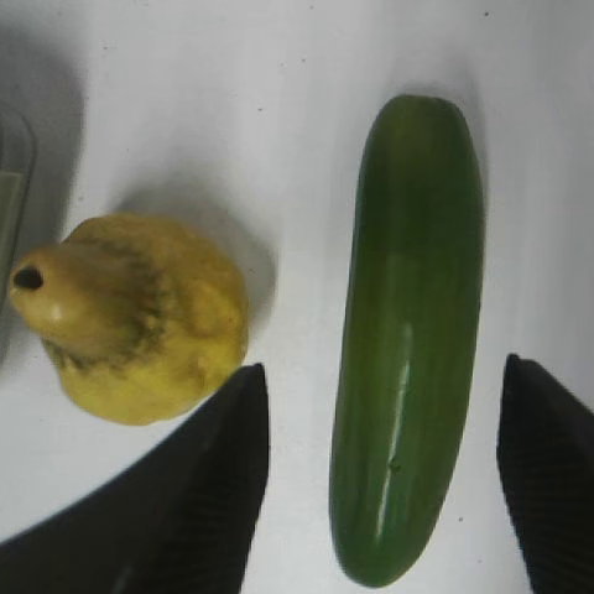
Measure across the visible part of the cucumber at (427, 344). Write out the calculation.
True span ≈ 4.6 cm
Opposite edges: (343, 336), (476, 349)
Span in the image = √((476 - 343)² + (349 - 336)²) = 134 px
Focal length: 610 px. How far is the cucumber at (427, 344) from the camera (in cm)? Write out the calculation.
Distance from the camera = focal length · true span / span in the image = 610 · 4.6 / 134 = 20.9 cm
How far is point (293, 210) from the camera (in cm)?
23.4
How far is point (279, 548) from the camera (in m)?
0.248
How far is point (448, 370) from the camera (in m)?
0.201
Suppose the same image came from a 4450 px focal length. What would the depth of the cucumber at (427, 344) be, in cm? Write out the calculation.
Distance from the camera = focal length · true span / span in the image = 4450 · 4.6 / 134 = 152.8 cm
